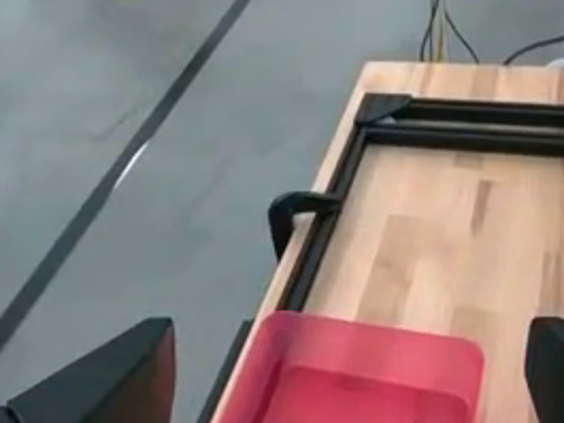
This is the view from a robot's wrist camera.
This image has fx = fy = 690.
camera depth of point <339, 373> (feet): 2.0
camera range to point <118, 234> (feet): 7.0
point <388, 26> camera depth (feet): 9.1
